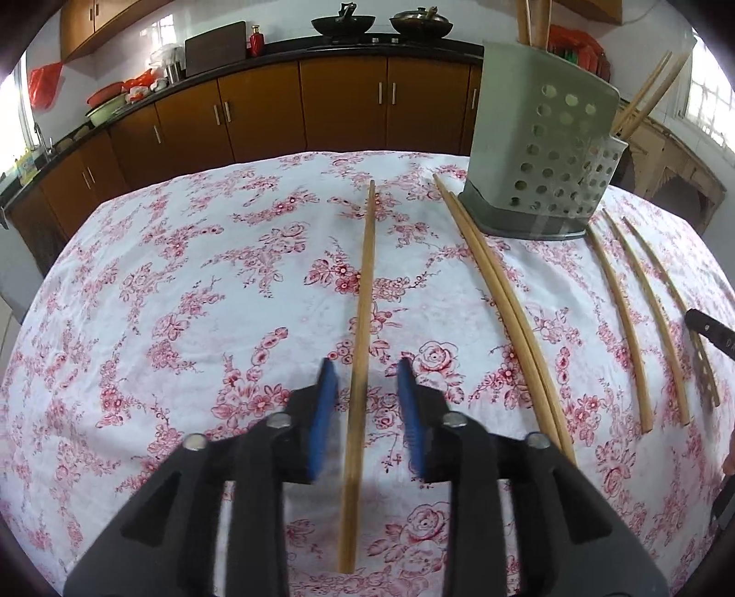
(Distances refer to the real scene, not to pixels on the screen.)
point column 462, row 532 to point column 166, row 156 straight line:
1701 millimeters
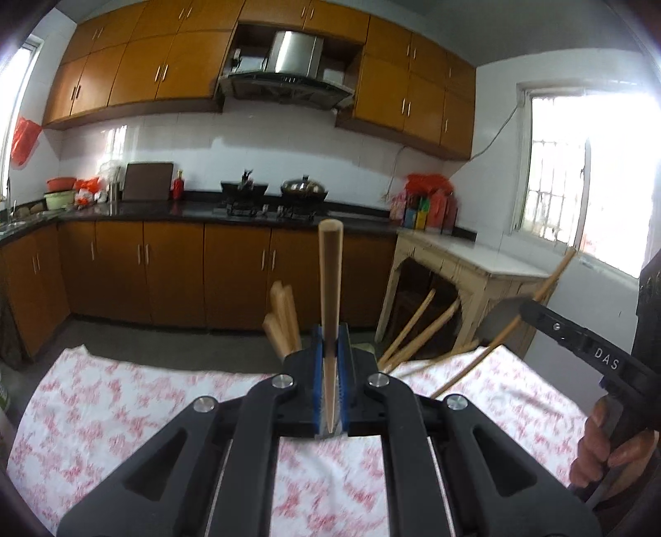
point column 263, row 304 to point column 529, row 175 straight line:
2142 millimeters
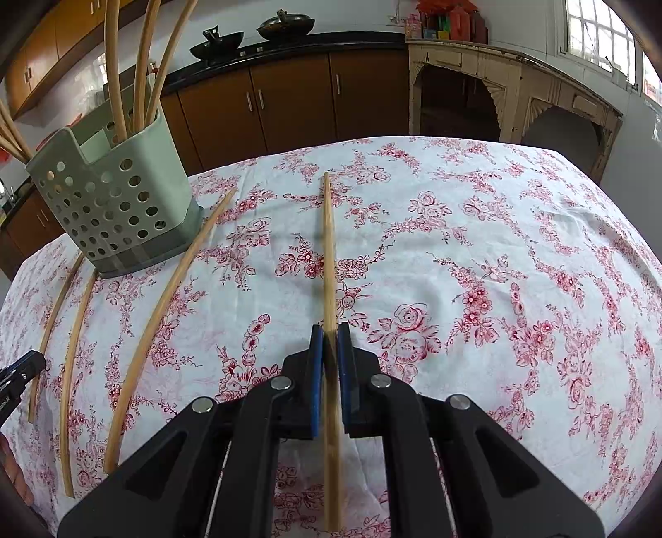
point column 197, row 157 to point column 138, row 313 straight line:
1325 millimeters
